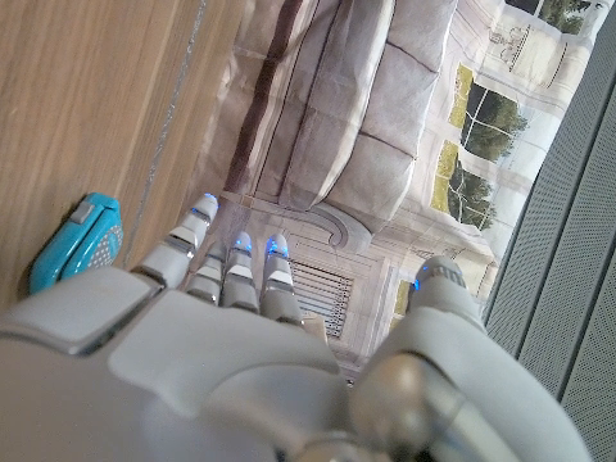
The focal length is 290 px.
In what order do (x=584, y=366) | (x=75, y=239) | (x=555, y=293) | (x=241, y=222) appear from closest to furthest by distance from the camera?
(x=75, y=239) → (x=241, y=222) → (x=584, y=366) → (x=555, y=293)

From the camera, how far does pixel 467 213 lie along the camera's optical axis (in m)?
0.80

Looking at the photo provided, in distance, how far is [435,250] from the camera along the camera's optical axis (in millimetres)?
766

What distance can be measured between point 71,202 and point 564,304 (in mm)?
1723

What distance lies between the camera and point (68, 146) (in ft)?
0.58

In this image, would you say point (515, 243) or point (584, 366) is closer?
point (584, 366)

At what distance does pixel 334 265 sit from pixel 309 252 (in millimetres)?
68

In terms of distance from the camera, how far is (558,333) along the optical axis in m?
1.33

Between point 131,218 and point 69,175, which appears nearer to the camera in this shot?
point 69,175

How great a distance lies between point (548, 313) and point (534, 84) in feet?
3.30

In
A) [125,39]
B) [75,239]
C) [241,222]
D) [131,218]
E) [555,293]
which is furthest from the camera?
[555,293]

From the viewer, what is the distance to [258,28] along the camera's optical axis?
0.62 m

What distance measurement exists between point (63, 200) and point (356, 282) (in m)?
0.62

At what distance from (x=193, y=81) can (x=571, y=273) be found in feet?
5.39

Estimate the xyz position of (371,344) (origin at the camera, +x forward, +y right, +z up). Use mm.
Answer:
(727, 151, -260)

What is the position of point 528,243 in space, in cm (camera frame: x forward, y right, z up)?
(146.8, 99.7, -5.6)

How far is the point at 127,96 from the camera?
0.24 meters

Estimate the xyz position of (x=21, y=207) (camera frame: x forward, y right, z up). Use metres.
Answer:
(0.151, -0.171, 0.013)

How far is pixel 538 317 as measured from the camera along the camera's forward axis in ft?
4.64

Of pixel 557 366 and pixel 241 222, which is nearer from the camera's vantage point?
pixel 241 222

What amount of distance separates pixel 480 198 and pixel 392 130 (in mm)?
335

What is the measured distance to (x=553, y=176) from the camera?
1.47 m

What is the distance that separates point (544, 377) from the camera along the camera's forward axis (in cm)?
130.8
